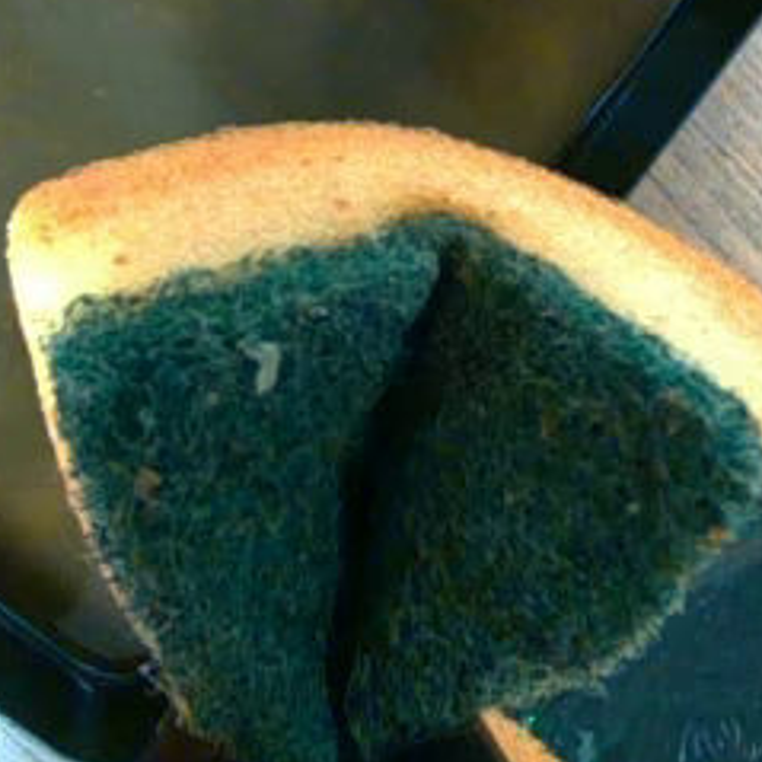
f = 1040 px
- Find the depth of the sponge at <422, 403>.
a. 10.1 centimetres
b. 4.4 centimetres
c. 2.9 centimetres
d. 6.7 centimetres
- d
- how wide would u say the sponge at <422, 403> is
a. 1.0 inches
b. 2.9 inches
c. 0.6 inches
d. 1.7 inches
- d
